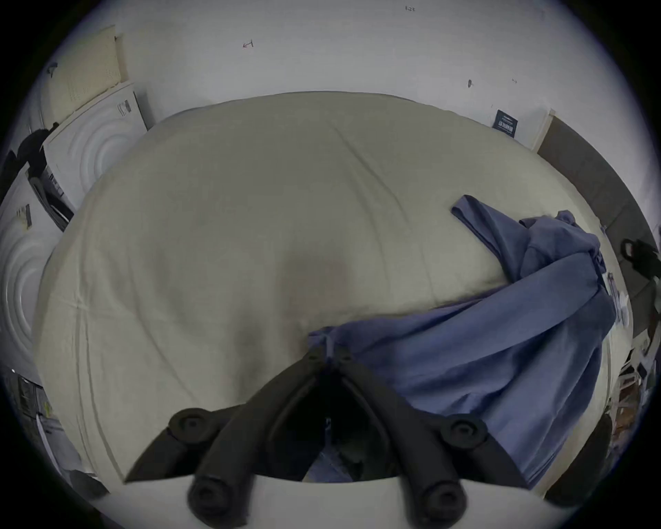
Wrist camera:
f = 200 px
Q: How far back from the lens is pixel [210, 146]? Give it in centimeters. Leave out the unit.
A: 25.2
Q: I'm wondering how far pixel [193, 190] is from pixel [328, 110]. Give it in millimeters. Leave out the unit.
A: 345
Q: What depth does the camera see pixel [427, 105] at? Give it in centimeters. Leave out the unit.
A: 55.9
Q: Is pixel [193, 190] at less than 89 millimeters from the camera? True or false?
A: false
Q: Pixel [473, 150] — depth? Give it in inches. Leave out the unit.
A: 11.6
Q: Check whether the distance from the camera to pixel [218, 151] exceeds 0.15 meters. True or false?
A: true
